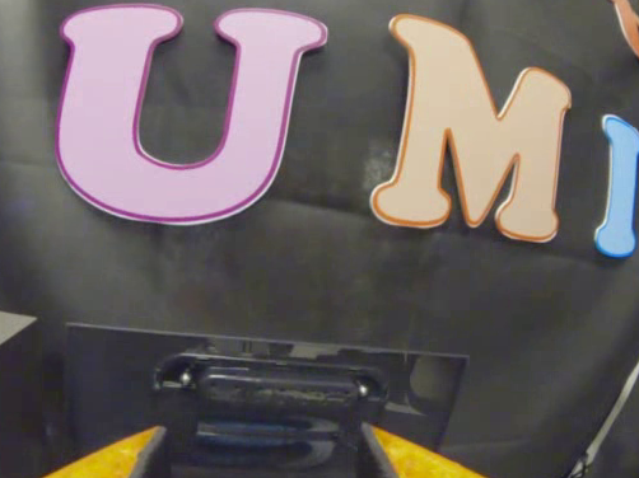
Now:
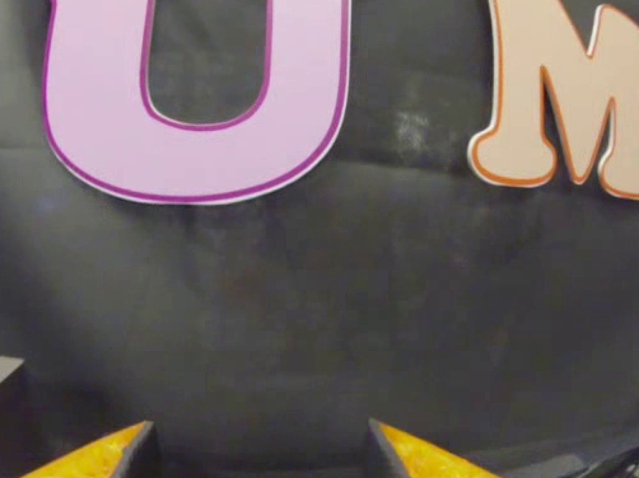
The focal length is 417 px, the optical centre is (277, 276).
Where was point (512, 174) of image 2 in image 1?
[408, 217]
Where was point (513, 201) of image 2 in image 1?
[414, 238]
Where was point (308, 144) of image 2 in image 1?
[250, 186]
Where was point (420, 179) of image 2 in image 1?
[335, 217]
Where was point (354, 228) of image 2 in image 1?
[280, 250]
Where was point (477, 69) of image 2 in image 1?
[390, 131]
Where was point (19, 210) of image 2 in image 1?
[27, 215]
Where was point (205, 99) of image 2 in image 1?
[179, 144]
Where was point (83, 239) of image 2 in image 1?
[75, 243]
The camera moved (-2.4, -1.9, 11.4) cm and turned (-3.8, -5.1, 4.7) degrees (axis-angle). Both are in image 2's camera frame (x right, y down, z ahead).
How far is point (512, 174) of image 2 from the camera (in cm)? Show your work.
Match in image 1: (408, 217)
Lens distortion: too large to triangulate
Depth by eye ≈ 30.5 cm
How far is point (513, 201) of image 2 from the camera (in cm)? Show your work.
Match in image 1: (414, 238)
Lens distortion: too large to triangulate
Depth by eye ≈ 33.9 cm
